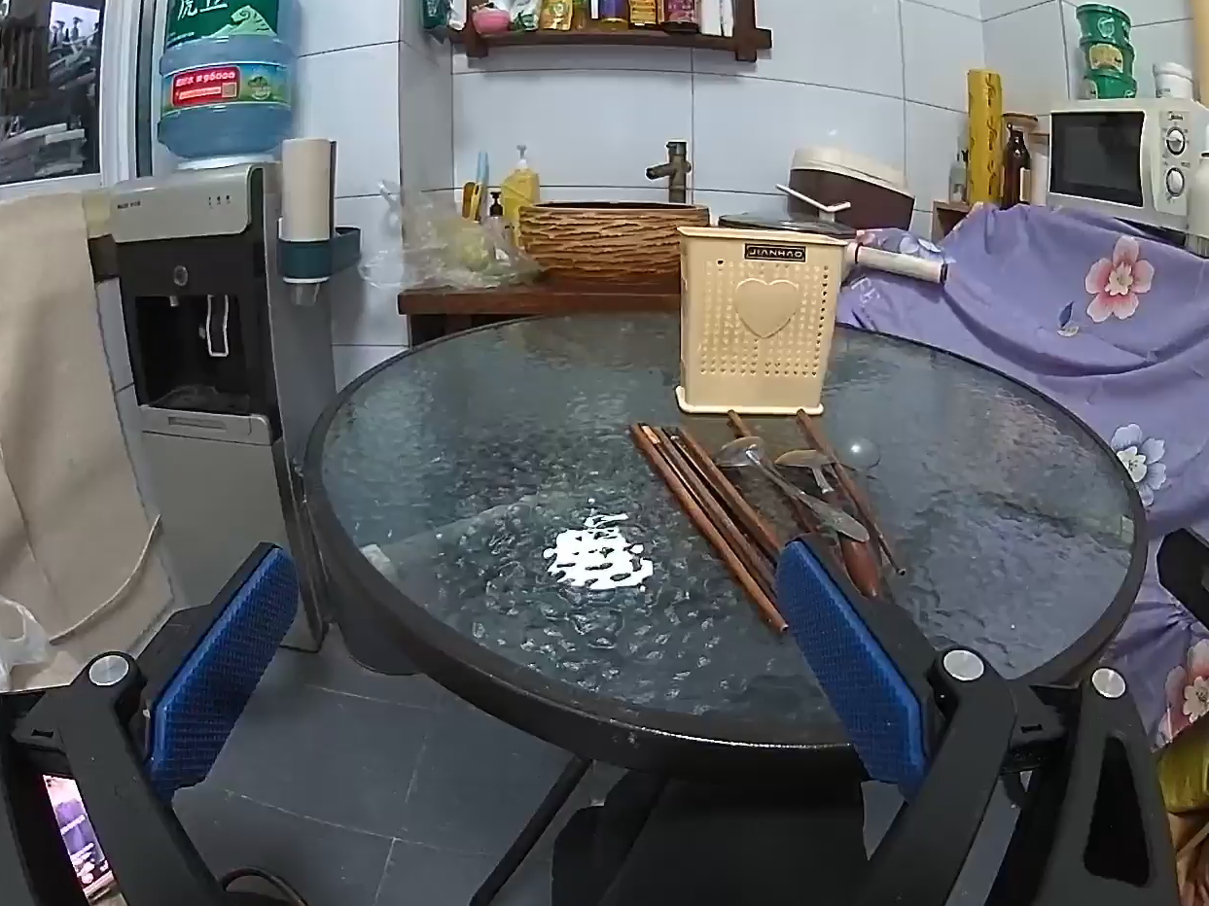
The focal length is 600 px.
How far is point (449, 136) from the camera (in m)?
1.381
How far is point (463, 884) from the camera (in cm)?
63.1
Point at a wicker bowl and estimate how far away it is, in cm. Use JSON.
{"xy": [613, 245], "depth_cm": 104.0}
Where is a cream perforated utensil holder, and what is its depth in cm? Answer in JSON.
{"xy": [759, 294], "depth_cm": 46.8}
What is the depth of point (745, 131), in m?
1.335
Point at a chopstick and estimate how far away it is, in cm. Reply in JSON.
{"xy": [645, 438], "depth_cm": 44.7}
